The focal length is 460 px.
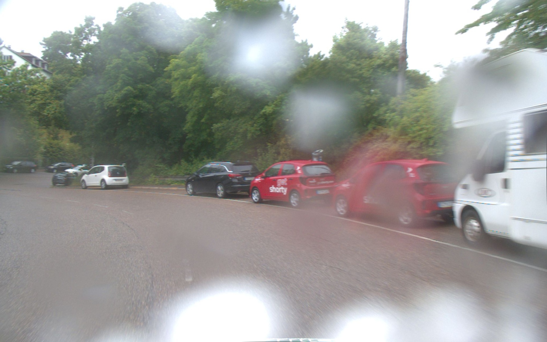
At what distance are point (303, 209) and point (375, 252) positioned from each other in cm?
674

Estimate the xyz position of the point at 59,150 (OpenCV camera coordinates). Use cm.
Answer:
(-3349, -253, 7035)

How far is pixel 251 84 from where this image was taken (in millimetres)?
24076

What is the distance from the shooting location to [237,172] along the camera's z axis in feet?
62.2

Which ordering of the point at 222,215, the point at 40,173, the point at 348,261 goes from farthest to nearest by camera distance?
the point at 40,173 → the point at 222,215 → the point at 348,261

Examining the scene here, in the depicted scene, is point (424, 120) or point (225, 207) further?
point (225, 207)

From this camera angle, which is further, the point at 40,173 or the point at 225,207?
the point at 40,173

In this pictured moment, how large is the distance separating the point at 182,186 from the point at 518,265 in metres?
21.8

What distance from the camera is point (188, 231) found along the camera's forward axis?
10.8 metres

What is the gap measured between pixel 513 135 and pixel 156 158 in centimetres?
2937

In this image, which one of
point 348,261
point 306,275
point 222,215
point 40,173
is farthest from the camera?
point 40,173

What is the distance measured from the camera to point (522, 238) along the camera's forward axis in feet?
22.0

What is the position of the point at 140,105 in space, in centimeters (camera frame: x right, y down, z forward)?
(-895, -388, 3003)

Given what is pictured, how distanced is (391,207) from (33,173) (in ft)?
201

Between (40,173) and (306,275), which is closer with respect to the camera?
(306,275)

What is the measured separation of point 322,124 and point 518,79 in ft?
46.0

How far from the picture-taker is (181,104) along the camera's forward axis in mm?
31067

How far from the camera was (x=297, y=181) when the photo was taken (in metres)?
14.9

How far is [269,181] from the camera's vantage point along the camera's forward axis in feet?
53.0

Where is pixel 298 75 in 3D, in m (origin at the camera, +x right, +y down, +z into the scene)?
(1.09, -4.59, 23.99)

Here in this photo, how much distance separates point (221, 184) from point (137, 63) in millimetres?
14762

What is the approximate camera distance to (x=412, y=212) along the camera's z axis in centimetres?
1037

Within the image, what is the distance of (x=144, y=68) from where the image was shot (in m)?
30.3
